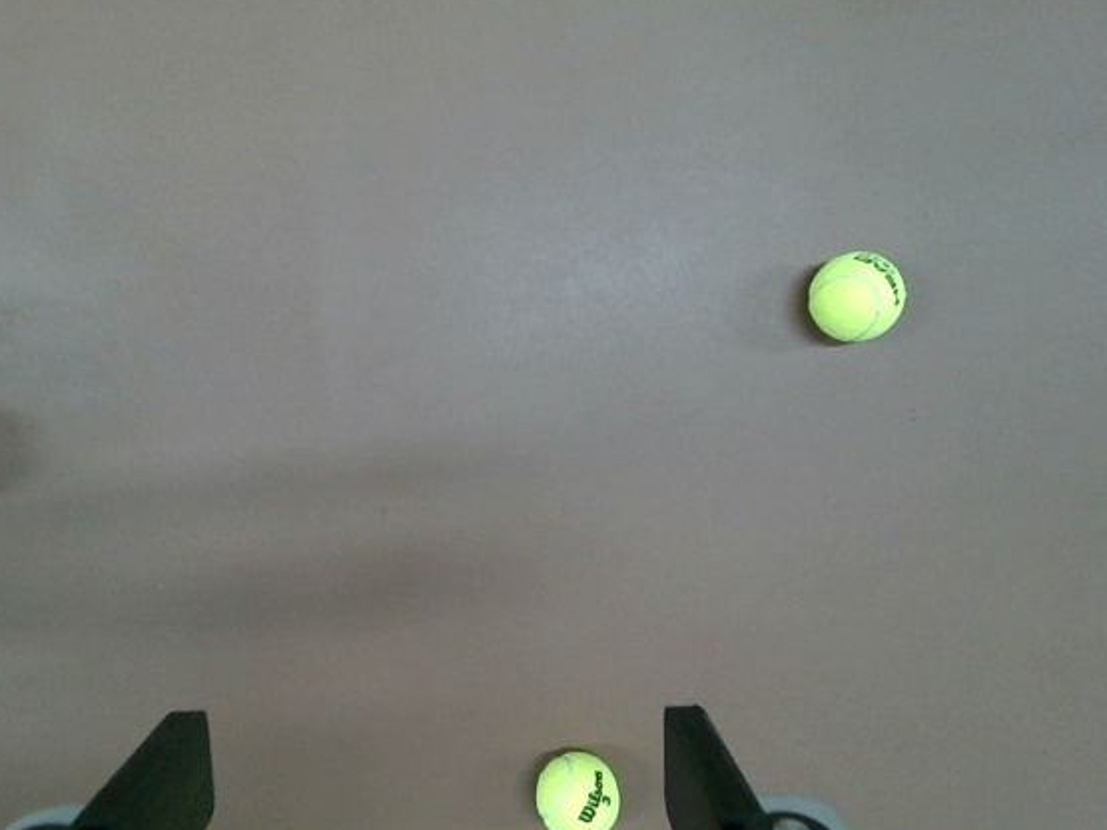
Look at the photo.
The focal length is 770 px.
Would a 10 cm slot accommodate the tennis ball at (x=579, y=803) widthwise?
Yes.
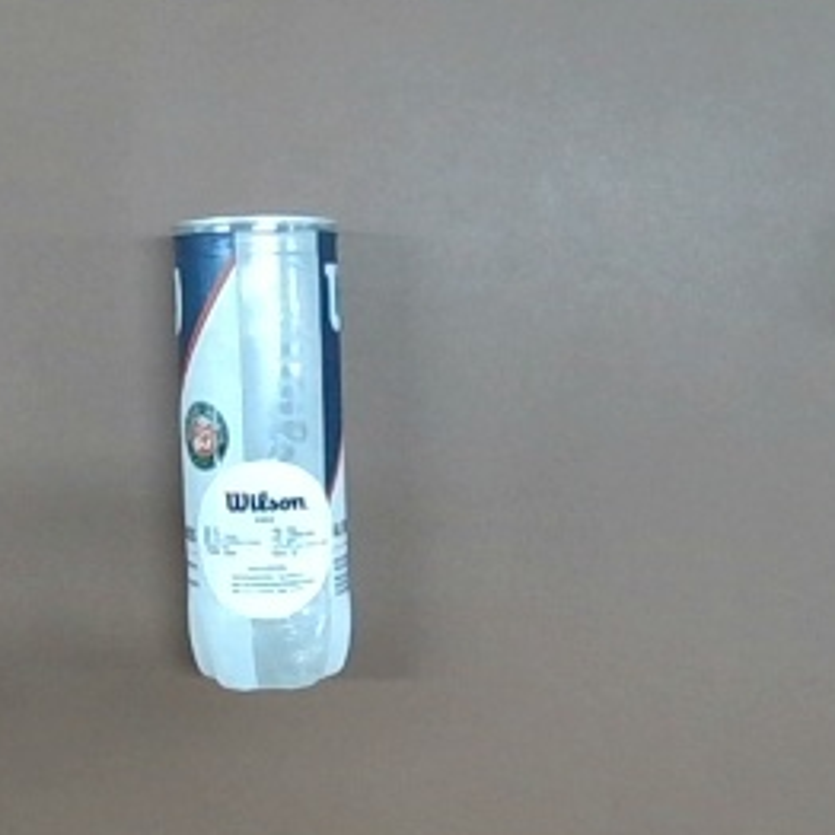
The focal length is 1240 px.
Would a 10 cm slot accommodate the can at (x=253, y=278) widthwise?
Yes.
